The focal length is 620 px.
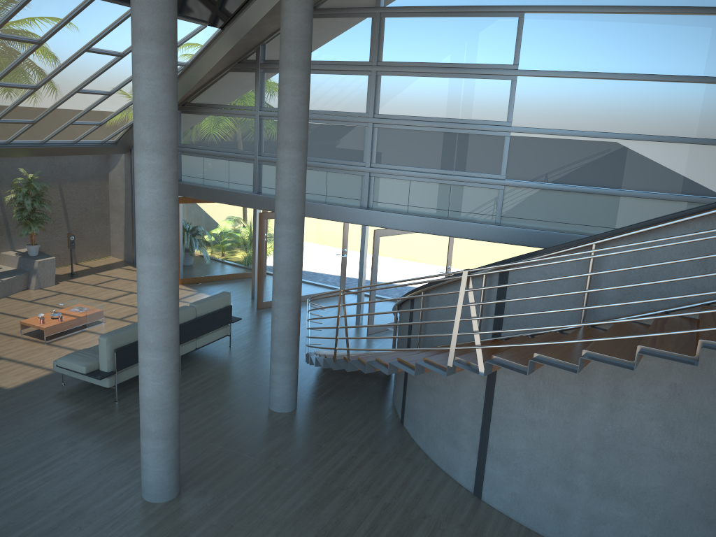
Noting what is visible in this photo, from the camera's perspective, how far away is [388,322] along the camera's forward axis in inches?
464

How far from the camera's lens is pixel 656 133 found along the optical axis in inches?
378

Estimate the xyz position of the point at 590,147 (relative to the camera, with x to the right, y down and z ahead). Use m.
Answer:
(3.73, -1.93, 9.95)

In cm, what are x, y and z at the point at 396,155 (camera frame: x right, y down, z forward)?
(68, -203, 1114)

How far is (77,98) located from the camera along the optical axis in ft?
36.5

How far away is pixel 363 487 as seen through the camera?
6.70 meters

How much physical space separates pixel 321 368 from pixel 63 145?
756cm

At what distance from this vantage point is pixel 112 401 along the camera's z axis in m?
8.30

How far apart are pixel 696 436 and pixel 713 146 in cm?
600

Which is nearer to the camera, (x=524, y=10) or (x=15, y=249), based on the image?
(x=524, y=10)

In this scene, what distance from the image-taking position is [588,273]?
4126mm

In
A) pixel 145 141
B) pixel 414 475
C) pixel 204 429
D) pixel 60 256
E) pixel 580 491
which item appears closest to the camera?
pixel 145 141

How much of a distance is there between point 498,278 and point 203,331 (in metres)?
5.28

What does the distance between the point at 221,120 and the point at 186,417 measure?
707 cm

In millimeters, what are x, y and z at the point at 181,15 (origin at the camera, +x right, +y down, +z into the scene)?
(-2744, -3939, 9636)

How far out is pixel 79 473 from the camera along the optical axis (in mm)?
6628

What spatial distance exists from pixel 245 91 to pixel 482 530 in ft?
31.2

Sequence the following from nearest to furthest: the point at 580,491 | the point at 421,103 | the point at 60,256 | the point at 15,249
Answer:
the point at 580,491 → the point at 421,103 → the point at 15,249 → the point at 60,256

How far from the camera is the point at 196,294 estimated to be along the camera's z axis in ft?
43.6

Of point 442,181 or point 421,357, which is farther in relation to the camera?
point 442,181

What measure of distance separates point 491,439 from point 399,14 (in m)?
7.45

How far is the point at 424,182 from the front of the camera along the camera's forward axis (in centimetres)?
1102

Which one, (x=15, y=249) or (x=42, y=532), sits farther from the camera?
(x=15, y=249)
